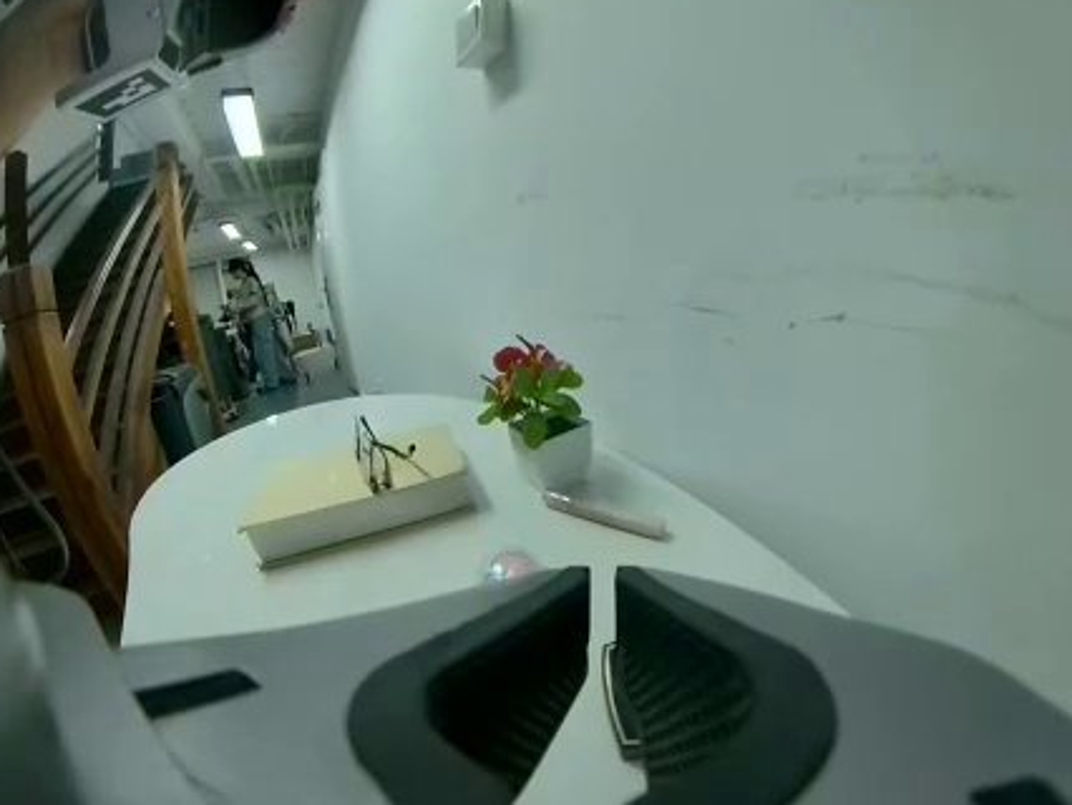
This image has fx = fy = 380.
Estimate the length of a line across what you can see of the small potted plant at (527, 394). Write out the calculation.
True span ≈ 15.2 cm
Endpoints: (493, 355), (588, 466)
Span in pixels = √((588 − 493)² + (466 − 355)²) = 146 px
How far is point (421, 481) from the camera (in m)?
0.334
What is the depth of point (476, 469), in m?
0.441
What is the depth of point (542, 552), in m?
0.302
